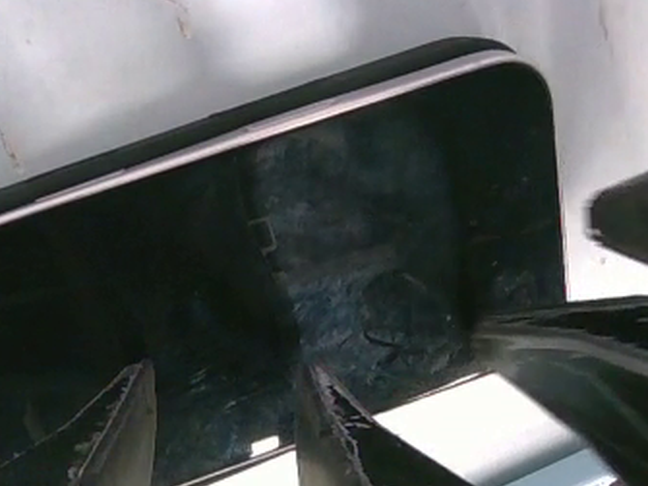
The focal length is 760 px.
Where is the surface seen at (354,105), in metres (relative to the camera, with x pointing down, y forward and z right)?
(-0.026, 0.148, 0.005)

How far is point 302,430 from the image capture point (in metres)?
0.141

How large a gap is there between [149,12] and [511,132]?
0.251ft

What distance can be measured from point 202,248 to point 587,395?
0.250 feet

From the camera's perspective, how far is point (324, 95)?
151 mm

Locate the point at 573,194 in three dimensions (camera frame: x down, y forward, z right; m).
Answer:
(-0.011, 0.191, 0.059)

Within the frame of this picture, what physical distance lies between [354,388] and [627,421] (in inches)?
2.26

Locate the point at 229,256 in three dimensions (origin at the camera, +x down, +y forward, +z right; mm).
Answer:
(3, 149, -19)

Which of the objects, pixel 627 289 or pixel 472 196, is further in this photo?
pixel 627 289

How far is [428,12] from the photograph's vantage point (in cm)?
16.2

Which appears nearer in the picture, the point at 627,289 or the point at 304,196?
the point at 304,196

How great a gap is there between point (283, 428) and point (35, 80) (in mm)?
90

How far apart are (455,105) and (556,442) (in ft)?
0.354

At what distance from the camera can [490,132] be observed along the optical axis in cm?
16.0

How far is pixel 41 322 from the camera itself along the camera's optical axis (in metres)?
0.139

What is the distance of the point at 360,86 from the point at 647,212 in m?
0.067

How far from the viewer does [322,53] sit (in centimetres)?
15.6

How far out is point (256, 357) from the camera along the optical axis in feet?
0.523

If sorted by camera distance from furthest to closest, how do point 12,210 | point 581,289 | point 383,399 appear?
point 581,289 → point 383,399 → point 12,210

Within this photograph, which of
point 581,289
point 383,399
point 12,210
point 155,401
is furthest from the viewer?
point 581,289

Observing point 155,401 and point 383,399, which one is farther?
point 383,399

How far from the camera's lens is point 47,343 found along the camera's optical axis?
14.1cm

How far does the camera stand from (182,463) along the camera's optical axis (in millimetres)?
161
